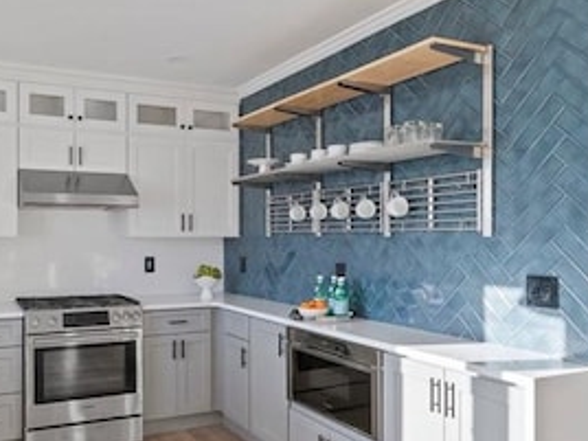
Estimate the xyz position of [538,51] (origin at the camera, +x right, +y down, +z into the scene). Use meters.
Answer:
(1.00, -0.70, 2.78)

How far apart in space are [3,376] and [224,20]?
2.63m

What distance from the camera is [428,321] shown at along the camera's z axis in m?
3.31

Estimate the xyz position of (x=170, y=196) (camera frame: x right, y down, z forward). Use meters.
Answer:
(-1.02, -0.19, 4.73)

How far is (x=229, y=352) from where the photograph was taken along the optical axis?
430 centimetres

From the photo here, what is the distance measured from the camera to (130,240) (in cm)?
479

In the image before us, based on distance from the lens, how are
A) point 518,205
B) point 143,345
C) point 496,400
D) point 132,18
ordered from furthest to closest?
point 143,345, point 132,18, point 518,205, point 496,400

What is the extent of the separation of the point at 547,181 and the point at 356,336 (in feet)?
3.61

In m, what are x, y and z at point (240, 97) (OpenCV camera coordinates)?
(-0.49, -1.03, 5.11)

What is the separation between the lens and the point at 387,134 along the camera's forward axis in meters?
3.31

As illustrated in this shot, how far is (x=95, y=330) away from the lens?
152 inches

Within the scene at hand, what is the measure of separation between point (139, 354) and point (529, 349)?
2446 mm

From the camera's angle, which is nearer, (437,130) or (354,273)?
(437,130)

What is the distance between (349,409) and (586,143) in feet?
5.32

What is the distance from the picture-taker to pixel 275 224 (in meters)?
4.63

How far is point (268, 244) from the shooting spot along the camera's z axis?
472 centimetres

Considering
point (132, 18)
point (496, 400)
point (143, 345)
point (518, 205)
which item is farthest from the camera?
point (143, 345)

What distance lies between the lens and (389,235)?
3.59m

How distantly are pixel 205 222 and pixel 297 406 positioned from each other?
1880mm

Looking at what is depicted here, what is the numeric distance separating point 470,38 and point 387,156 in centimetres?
68

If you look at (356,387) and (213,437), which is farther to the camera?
(213,437)

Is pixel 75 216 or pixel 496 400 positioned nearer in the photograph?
pixel 496 400

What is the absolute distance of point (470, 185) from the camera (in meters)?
3.09
